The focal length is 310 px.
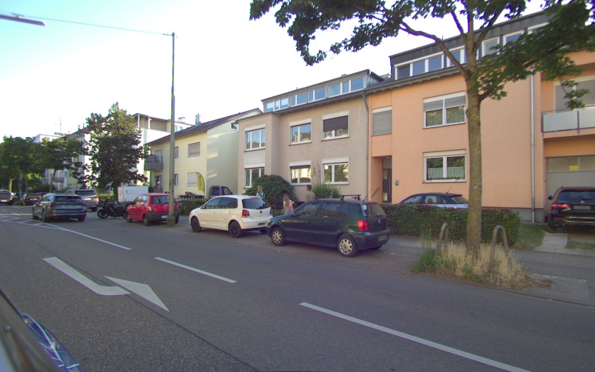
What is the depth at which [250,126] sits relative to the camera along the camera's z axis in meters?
25.9

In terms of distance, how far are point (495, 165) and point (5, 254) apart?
18529mm

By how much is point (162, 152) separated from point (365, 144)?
1102 inches

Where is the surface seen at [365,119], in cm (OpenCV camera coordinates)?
(467, -412, 2001)

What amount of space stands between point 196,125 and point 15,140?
2173 centimetres

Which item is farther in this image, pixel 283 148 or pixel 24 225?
pixel 283 148

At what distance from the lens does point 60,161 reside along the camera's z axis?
3293 cm

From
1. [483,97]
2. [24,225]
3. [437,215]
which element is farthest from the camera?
[24,225]

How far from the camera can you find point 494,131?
1513 centimetres

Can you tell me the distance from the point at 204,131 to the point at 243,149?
7.53m

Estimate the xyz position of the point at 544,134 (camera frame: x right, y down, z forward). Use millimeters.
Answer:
(11302, -2220, 13889)

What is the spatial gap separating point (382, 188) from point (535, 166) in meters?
8.45

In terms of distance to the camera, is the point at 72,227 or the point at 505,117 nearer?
the point at 72,227

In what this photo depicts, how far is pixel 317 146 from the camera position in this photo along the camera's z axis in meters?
22.5

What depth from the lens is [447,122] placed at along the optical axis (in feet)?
55.6

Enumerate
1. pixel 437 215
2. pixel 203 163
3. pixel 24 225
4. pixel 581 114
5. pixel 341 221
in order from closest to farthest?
pixel 341 221 < pixel 437 215 < pixel 581 114 < pixel 24 225 < pixel 203 163

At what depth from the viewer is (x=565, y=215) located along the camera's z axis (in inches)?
408

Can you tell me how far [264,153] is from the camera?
81.2ft

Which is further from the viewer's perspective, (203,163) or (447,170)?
(203,163)

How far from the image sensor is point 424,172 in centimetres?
1751

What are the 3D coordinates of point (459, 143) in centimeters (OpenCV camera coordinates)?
(871, -212, 1620)

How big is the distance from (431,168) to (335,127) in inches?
277

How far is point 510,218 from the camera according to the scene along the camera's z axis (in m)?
8.60
